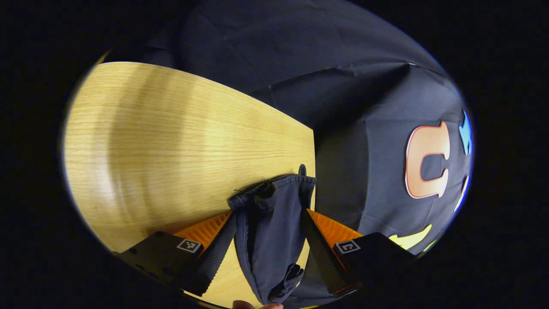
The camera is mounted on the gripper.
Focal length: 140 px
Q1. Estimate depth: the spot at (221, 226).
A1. ~101 mm

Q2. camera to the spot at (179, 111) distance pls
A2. ~98 mm

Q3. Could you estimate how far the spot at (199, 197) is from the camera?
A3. ~115 mm

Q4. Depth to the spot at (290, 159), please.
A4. ~287 mm

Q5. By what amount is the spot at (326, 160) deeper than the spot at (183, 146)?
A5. ~324 mm

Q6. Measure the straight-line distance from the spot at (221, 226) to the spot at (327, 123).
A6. ~448 mm

